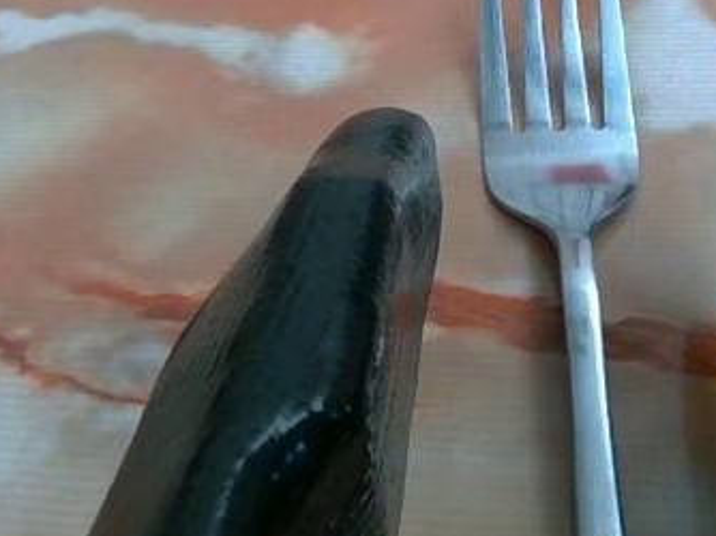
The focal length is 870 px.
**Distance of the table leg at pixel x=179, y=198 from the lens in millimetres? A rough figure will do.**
I can't tell, because I don't see any table leg.

**Which object lies further away from the lens, the surface at x=326, y=350 or the surface at x=669, y=1?**
The surface at x=669, y=1 is further.

**Answer this for the image: the surface at x=500, y=69 closer to the camera than the surface at x=54, y=78?**
Yes.

